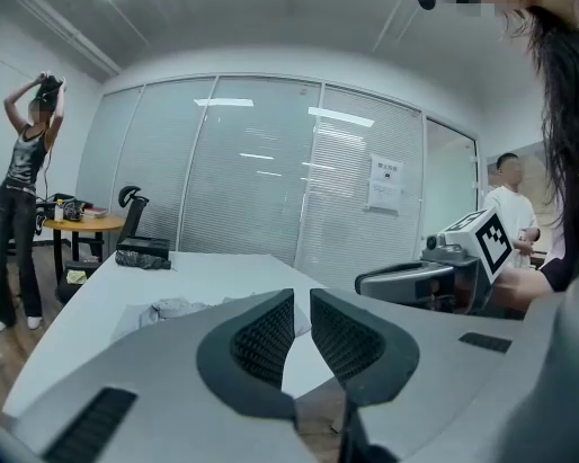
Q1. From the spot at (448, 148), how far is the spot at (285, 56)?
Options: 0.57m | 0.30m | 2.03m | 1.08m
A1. 2.03m

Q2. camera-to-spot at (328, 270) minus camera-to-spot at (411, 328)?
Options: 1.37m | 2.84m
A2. 1.37m

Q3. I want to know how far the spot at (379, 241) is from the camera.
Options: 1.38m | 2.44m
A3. 1.38m

